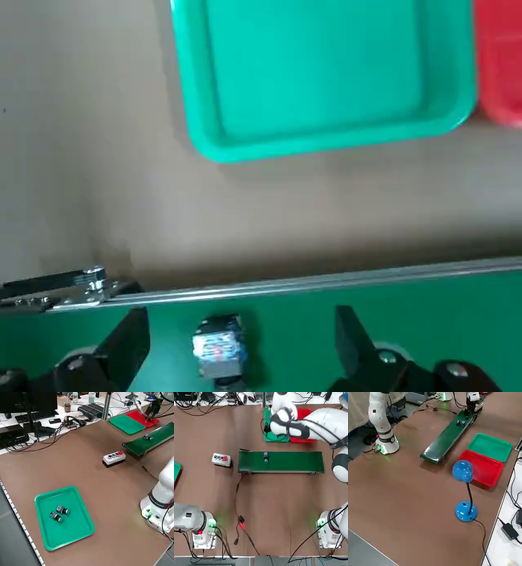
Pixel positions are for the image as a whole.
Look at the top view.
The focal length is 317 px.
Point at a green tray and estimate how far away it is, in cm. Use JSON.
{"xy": [322, 70], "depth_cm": 31.6}
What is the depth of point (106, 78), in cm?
34.5
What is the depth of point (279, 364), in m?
0.287
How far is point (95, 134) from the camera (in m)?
0.353
